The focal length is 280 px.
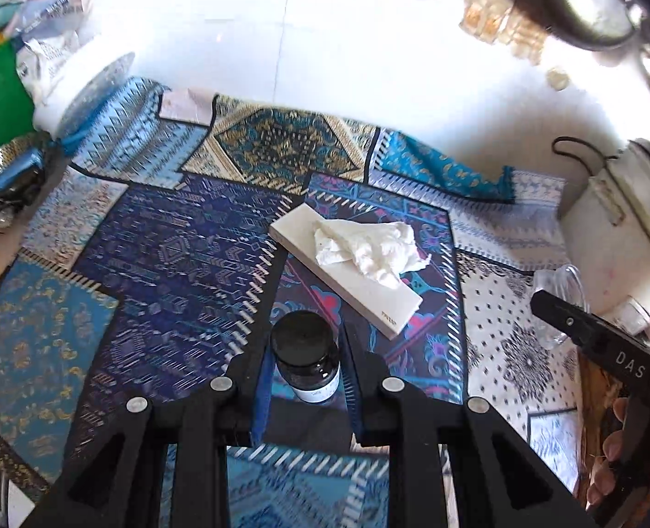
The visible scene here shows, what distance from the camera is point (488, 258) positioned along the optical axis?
0.350 meters

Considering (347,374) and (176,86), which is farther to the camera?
(176,86)

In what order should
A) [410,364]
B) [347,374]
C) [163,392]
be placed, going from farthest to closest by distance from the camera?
[410,364]
[163,392]
[347,374]

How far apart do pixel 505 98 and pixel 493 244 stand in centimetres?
22.3

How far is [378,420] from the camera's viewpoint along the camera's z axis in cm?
6.9

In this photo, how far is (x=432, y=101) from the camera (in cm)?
34.3

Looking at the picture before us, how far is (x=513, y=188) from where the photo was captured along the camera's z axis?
0.335 metres

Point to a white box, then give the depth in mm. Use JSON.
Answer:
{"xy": [345, 272], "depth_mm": 260}

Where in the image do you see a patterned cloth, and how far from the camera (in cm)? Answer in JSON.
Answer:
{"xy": [161, 258], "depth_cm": 24.7}

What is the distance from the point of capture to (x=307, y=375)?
10.2cm

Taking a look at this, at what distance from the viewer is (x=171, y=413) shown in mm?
66

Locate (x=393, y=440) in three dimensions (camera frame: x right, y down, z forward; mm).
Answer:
(20, 49, 66)

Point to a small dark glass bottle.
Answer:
(307, 359)

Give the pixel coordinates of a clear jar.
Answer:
(559, 286)

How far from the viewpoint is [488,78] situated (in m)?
0.285

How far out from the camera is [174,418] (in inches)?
2.53

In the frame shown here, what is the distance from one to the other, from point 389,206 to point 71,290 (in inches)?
15.37

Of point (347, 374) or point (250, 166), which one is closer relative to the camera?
point (347, 374)

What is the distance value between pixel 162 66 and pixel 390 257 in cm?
47.7

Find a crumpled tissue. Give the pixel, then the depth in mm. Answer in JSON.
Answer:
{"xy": [368, 246], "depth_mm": 256}

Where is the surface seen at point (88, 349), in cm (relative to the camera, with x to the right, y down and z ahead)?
(-20.9, 7.7, 17.8)

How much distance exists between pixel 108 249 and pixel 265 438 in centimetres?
24.3
